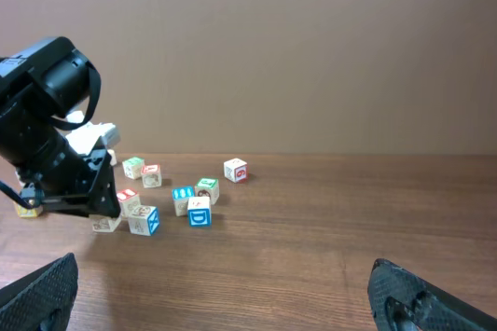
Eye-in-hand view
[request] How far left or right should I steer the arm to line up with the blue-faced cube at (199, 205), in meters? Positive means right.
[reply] -0.035
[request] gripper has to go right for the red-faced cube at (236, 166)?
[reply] yep
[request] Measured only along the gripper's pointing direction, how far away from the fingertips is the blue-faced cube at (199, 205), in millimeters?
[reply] 276
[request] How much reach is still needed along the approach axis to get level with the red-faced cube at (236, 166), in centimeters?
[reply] 39.2
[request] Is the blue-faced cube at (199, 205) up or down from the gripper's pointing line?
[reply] down
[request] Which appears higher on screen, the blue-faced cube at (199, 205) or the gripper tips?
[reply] the blue-faced cube at (199, 205)
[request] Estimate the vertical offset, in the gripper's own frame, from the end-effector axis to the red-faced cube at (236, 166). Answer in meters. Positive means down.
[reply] 0.148
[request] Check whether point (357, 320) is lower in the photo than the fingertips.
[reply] yep
